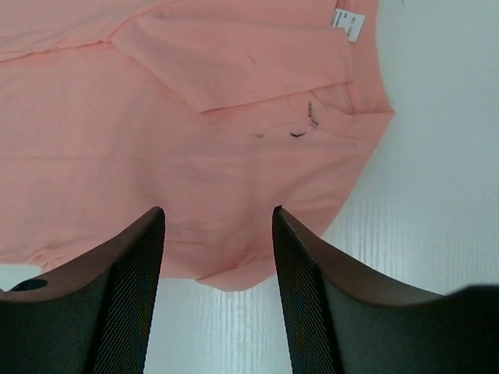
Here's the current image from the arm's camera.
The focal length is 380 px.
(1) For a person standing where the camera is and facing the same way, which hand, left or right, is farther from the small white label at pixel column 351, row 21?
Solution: left
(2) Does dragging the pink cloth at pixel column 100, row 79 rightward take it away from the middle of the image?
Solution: no
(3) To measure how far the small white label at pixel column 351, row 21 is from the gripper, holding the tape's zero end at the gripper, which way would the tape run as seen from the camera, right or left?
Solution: right
